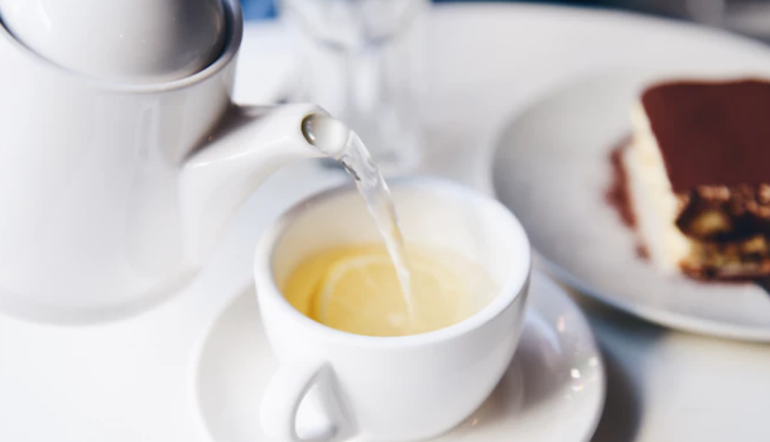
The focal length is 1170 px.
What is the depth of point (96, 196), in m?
0.369
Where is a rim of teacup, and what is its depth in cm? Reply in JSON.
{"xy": [395, 341], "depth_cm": 36.0}
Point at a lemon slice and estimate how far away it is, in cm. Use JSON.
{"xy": [384, 299], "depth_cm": 42.9}
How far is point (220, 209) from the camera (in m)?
0.391
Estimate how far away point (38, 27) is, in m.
0.351
